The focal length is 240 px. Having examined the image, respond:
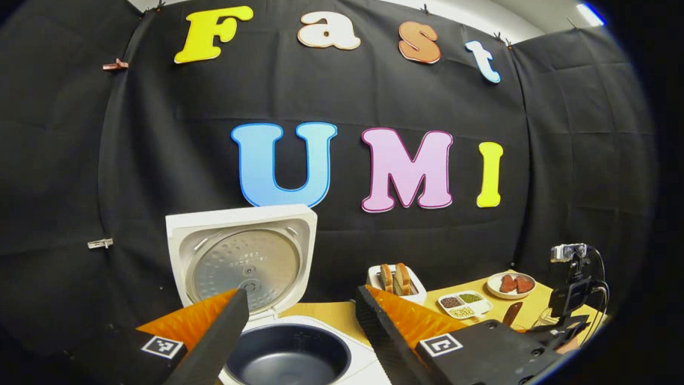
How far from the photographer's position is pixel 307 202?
730mm

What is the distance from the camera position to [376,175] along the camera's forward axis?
766 mm

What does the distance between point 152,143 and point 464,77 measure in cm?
125.0

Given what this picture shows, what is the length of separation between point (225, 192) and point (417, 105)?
73.8 cm

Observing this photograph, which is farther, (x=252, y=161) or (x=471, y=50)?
(x=471, y=50)

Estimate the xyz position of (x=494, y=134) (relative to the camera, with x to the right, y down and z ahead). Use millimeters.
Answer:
(684, -265, 869)

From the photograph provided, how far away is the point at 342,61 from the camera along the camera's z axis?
717 mm

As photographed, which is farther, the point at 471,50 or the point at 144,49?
the point at 471,50

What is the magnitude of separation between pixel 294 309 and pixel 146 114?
89.0 centimetres

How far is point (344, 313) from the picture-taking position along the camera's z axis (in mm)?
639

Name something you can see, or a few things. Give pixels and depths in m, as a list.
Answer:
- cooker (296, 350): 0.381 m

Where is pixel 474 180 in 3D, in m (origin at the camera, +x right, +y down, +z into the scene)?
(0.536, -0.046, 0.857)

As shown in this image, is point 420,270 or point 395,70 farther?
point 420,270

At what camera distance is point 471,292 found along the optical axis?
671 millimetres

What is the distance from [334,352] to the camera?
0.337 metres

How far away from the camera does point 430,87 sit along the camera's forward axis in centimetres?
78.8

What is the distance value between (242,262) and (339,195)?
0.460 meters

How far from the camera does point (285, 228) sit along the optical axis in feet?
1.186
